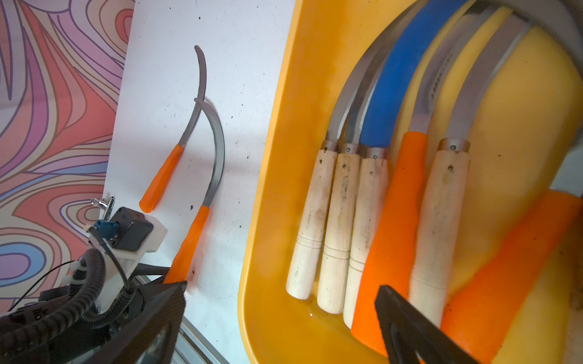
From the camera's view, relative to the blue blade at (434, 15), the shallow yellow plastic tray at (523, 100) is on the right.
The answer for where the blue blade at (434, 15) is vertically in the image relative to the shallow yellow plastic tray at (523, 100) is up.
